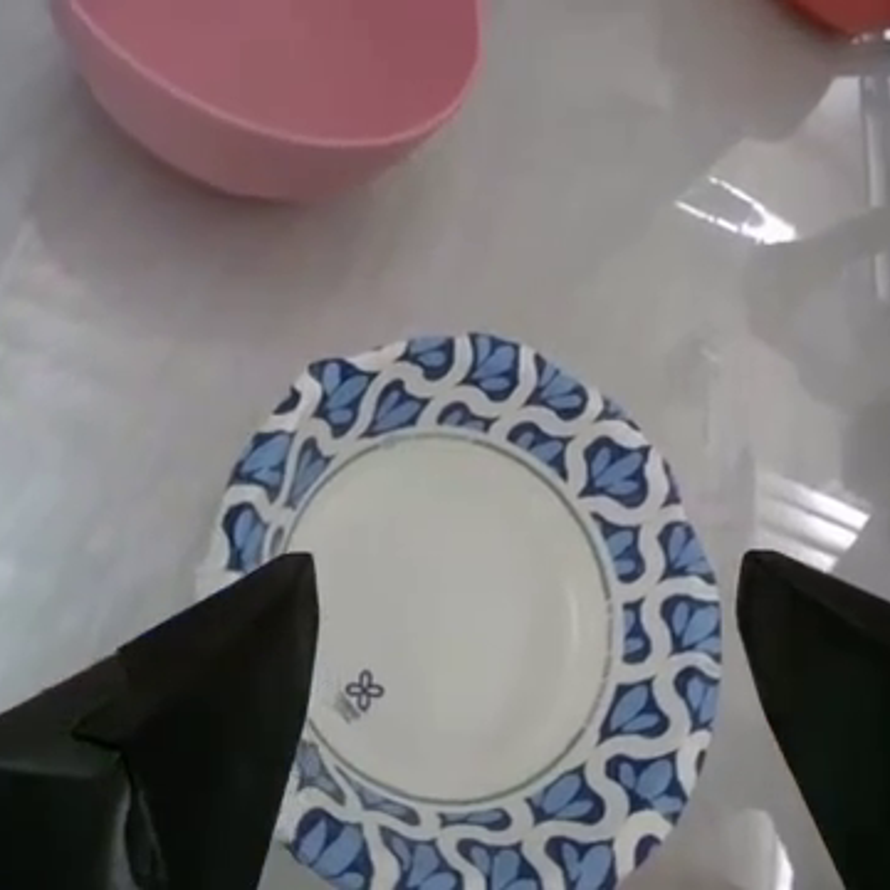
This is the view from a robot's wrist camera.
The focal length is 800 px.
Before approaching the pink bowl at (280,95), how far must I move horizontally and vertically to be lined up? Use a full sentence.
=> To face the pink bowl at (280,95) head-on, the hand should translate 8.0 centimeters to the left and 8.1 centimeters up.
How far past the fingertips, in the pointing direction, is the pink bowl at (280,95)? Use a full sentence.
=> Along the gripper's pointing direction, the pink bowl at (280,95) lies ahead of the fingertips by 24.8 centimeters.
